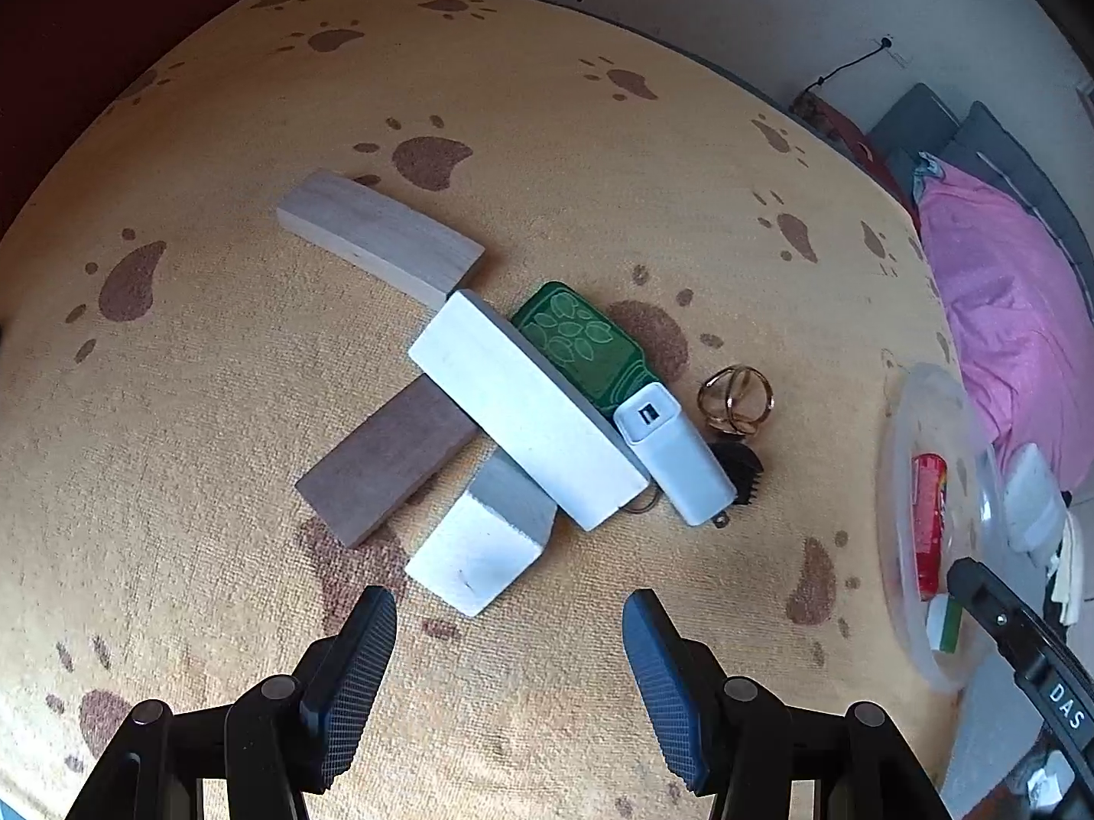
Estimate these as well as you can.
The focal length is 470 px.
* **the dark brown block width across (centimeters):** 2.9
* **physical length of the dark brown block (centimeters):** 5.9
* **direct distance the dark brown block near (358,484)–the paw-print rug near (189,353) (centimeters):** 9.5
